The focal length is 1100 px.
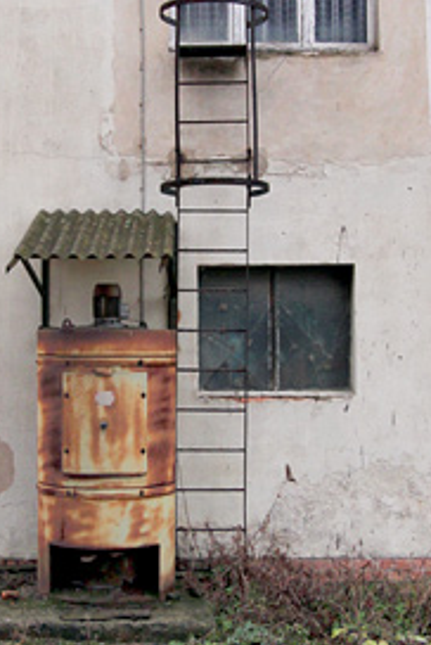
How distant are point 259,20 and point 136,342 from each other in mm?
2303

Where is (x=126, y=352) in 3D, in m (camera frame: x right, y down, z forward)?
(-0.55, 0.18, 6.80)

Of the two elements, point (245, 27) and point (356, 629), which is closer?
point (356, 629)

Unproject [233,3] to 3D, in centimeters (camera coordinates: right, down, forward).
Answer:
(12, -217, 741)

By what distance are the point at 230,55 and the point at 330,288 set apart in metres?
1.78

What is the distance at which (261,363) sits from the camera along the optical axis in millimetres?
7767

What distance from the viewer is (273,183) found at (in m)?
7.67

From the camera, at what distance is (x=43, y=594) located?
6.94 m

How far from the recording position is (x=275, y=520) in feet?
25.0

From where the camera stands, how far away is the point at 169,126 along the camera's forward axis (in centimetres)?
768

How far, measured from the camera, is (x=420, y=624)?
6.74 meters

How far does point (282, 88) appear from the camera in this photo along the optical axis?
770 centimetres

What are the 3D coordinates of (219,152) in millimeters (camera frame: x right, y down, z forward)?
(23, -1188, 7668)

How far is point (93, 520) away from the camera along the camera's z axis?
675 centimetres

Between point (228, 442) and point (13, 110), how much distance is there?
109 inches

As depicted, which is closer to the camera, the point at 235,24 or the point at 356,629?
the point at 356,629

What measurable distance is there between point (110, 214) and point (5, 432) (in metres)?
1.68

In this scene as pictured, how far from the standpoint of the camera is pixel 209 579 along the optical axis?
7298mm

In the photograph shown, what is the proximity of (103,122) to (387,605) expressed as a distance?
3.73m

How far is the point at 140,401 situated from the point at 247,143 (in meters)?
2.04
